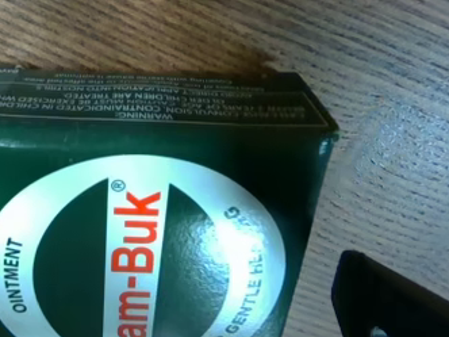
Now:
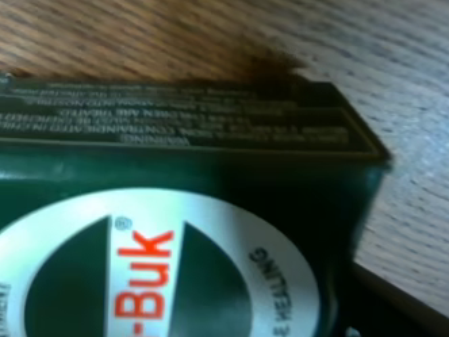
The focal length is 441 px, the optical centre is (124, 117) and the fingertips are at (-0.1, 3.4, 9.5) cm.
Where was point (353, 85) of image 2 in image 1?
[317, 76]
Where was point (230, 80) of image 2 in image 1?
[209, 71]
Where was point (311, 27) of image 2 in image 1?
[278, 26]
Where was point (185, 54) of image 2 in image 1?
[171, 49]
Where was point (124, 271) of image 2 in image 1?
[120, 228]
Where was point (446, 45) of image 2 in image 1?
[394, 41]
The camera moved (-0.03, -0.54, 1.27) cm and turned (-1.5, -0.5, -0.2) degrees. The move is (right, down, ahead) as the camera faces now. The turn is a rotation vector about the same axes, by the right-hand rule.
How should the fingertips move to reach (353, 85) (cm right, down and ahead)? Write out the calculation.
In image 1: (317, 76)
Lens distortion: small
With the camera's turn undone = (317, 76) rotated by (1.5, 0.5, 0.2) degrees = (322, 65)
Shift in x = 322 - 353 = -31 px
Pixels from centre = 322 - 124 = 198 px
Depth = (focal length * move right - pixels from centre * move ahead) / shift = (441 * (-0.03) - 198 * 1.27) / (-31) = (-13.23 - 251.46) / (-31) = -264.69 / (-31) = 8.5 cm
Right of the camera = (x - centre x) * depth / focal length = (353 - 124) * 8.5 / 441 = 4.4 cm
Down from the camera = (y - centre y) * depth / focal length = (85 - 117) * 8.5 / 441 = -0.6 cm
From the fingertips = (right, down, depth) - fingertips = (4.4, -0.6, 8.5) - (-0.1, 3.4, 9.5) = (4.5, -4.0, -1.0) cm
If I closed now, would that point be between the fingertips? no
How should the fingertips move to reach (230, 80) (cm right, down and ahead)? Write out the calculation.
In image 1: (209, 71)
Lens distortion: small
With the camera's turn undone = (209, 71) rotated by (1.5, 0.5, 0.2) degrees = (213, 60)
Shift in y = 60 - 80 = -20 px
Pixels from centre = 60 - 117 = -57 px
Depth = (focal length * move down - pixels from centre * move ahead) / shift = (441 * (-0.54) - (-57) * 1.27) / (-20) = (-238.14 - (-72.39)) / (-20) = -165.75 / (-20) = 8.3 cm
Right of the camera = (x - centre x) * depth / focal length = (230 - 124) * 8.3 / 441 = 2.0 cm
Down from the camera = (y - centre y) * depth / focal length = (80 - 117) * 8.3 / 441 = -0.7 cm
From the fingertips = (right, down, depth) - fingertips = (2.0, -0.7, 8.3) - (-0.1, 3.4, 9.5) = (2.1, -4.1, -1.2) cm
If I closed now, would that point be between the fingertips? no
